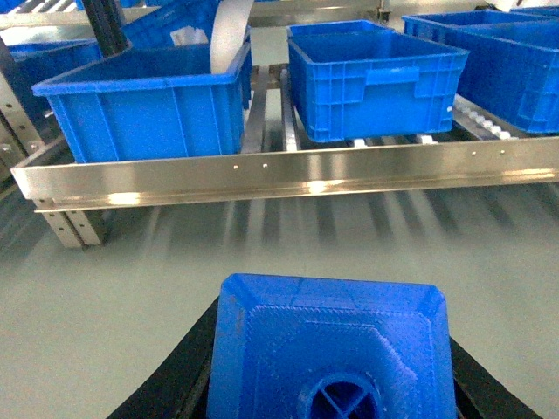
Which lies at a shorter distance from the camera: the white curved sheet near [229, 36] or the point at [410, 22]?
the white curved sheet near [229, 36]
Compute the depth of the point at [78, 263] in camera coordinates. A rough figure will do. Don't use digits.
one hundred centimetres
Give me the depth of the point at [372, 273]. A rough figure will do. Don't use digits.
ninety-one centimetres
Where along the depth axis is the point at [534, 195], counting from the camera? A rough figure will do. Don't use digits.
one hundred thirteen centimetres
Tell me how far into the scene the point at [93, 55] sits, measured from the camera. A rough figure will do. Don't use digits.
one hundred twenty-seven centimetres
How far away does the point at [329, 210] sit from the point where this was shot? A rough figure will do. Don't use digits.
one hundred eleven centimetres
